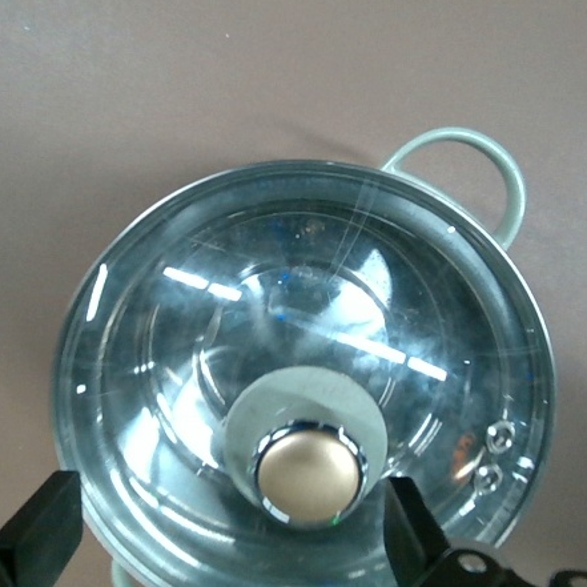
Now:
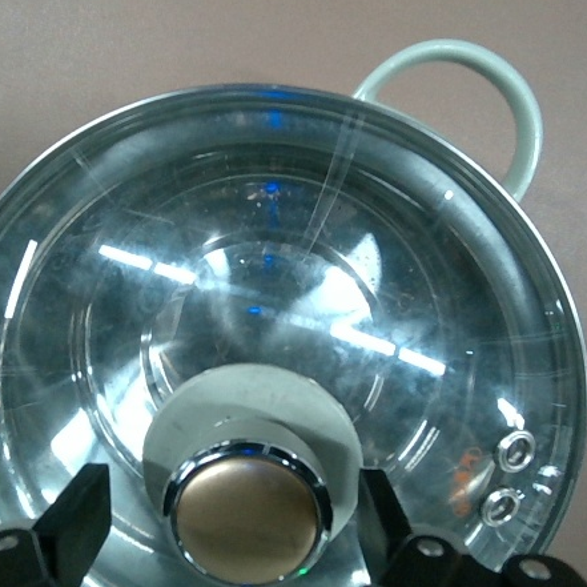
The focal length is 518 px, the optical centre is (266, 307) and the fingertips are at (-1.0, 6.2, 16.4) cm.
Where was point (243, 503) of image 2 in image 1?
[305, 464]
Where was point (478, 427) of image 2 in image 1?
[472, 418]
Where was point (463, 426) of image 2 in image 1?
[461, 417]
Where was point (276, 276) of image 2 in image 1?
[309, 295]
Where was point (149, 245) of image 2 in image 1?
[204, 268]
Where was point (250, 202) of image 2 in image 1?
[290, 234]
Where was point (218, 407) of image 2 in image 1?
[283, 398]
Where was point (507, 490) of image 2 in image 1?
[493, 466]
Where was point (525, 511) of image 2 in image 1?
[505, 488]
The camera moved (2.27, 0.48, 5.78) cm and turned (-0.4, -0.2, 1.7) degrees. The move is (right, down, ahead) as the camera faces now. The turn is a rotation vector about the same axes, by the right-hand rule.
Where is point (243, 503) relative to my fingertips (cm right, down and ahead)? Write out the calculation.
Same point in image 1: (305, 464)
Lens distortion: small
Without the rotation = (305, 464) rotated by (0.4, 0.2, -1.7) degrees = (311, 459)
Disparity in x = 311 - 243 = 68 px
Pixels from centre = 311 - 266 = 45 px
Depth = (focal length · move right - pixels from centre · move ahead) / disparity = (518 · 2.27 - 45 · 5.78) / 68 = (1175.86 - 260.1) / 68 = 915.76 / 68 = 13.5 cm
Right of the camera = (x - centre x) · depth / focal length = (243 - 266) · 13.5 / 518 = -0.6 cm
Down from the camera = (y - centre y) · depth / focal length = (503 - 307) · 13.5 / 518 = 5.1 cm
Offset = (right, down, depth) - fingertips = (-0.6, 5.1, 13.5) - (-1.0, 6.2, 16.4) = (0.4, -1.1, -2.9) cm
Between the fingers? maybe
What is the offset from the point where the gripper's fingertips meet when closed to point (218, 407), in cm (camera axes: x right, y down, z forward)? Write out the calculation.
Same point in image 1: (283, 398)
Lens distortion: small
Without the rotation = (283, 398) rotated by (0.4, 0.2, -1.7) degrees = (287, 394)
Disparity in x = 287 - 218 = 69 px
Pixels from centre = 287 - 266 = 21 px
Depth = (focal length · move right - pixels from centre · move ahead) / disparity = (518 · 2.27 - 21 · 5.78) / 69 = (1175.86 - 121.38) / 69 = 1054.48 / 69 = 15.3 cm
Right of the camera = (x - centre x) · depth / focal length = (218 - 266) · 15.3 / 518 = -1.4 cm
Down from the camera = (y - centre y) · depth / focal length = (407 - 307) · 15.3 / 518 = 3.0 cm
Offset = (right, down, depth) - fingertips = (-1.4, 3.0, 15.3) - (-1.0, 6.2, 16.4) = (-0.4, -3.2, -1.1) cm
Between the fingers? no
